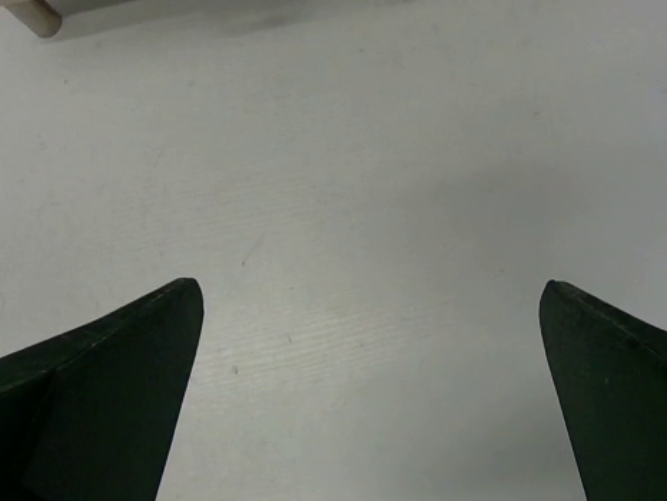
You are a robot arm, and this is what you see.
Which sits closer to the camera, point [166, 129] or point [557, 495], in this frame?
Point [557, 495]
What's the range from the camera to point [491, 438]? Use inches. Round it.
13 inches
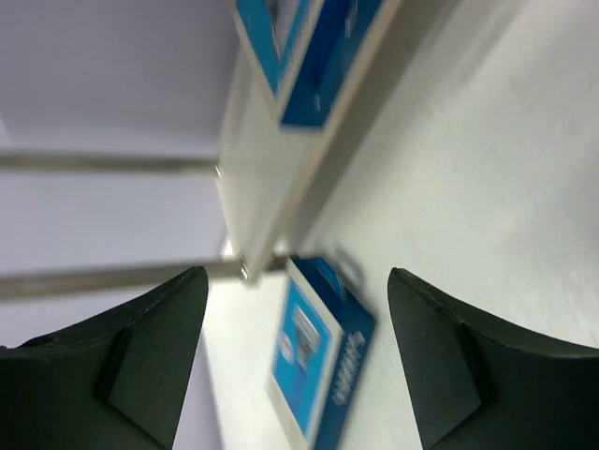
Which sits closer to the camera, point [379, 120] or point [76, 193], in this frame?
Point [379, 120]
What's the range from the camera to point [438, 292]? Use inches. Round it.
4 inches
